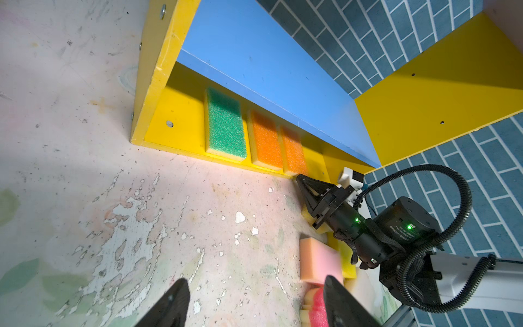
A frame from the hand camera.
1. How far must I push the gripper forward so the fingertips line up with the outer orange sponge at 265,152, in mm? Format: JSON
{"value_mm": 273}
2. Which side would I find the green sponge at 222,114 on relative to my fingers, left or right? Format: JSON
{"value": "left"}
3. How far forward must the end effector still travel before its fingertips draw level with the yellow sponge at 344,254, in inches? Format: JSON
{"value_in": 9.3}
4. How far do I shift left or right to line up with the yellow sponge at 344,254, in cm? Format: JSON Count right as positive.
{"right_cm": 20.7}
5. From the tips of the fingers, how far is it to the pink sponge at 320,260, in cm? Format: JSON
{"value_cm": 30.2}
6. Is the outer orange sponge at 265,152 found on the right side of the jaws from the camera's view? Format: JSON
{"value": true}
